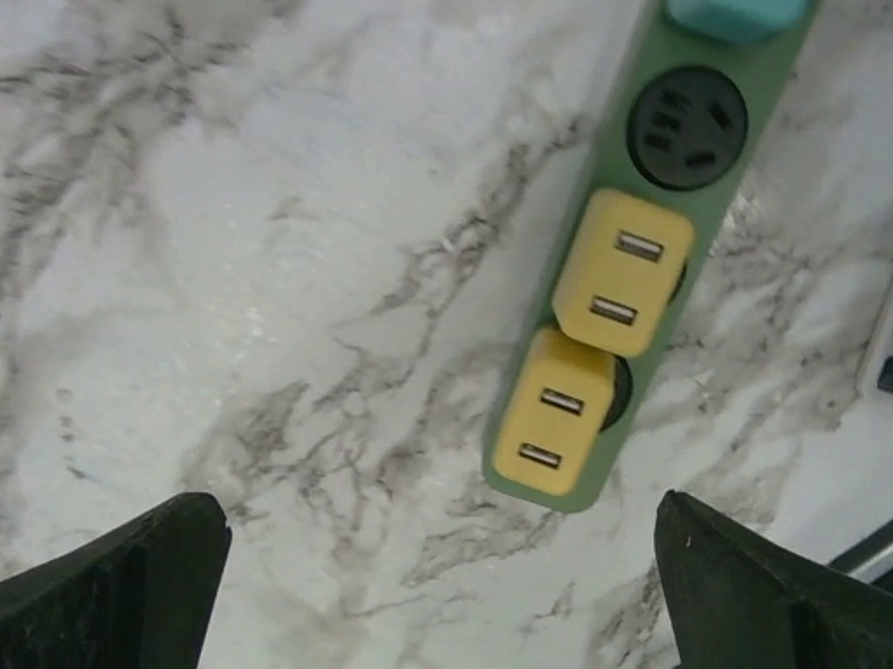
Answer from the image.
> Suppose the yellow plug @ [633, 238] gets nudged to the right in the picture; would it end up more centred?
no
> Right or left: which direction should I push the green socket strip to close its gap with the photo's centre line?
left
